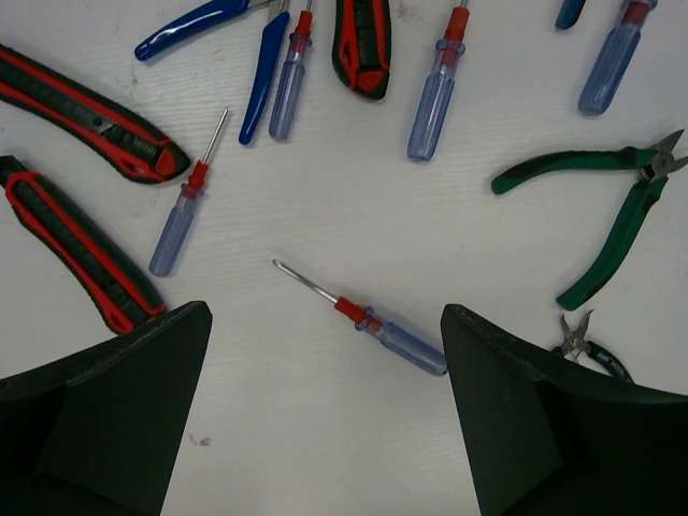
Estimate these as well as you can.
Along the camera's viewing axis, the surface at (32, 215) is 28 cm out.
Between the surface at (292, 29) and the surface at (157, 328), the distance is 24 cm.
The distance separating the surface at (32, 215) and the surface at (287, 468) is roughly 27 cm.
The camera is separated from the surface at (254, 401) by 33 cm.
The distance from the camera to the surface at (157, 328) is 11 cm.
